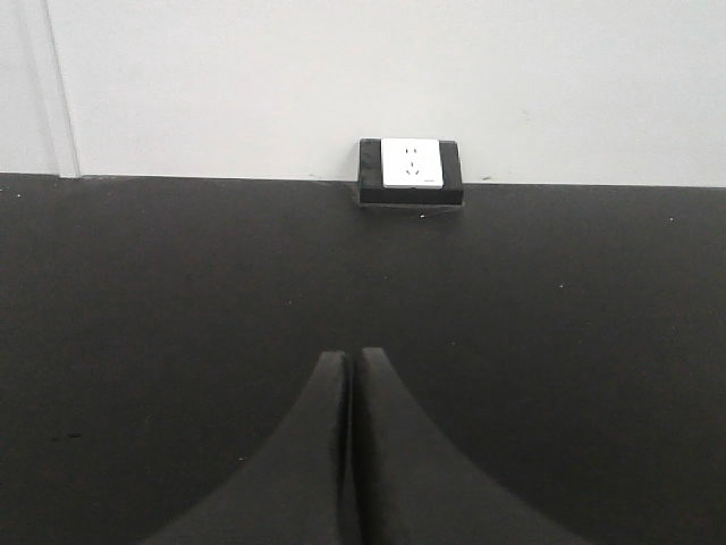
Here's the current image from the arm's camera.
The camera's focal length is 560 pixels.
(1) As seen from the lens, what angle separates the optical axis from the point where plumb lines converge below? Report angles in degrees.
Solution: 60
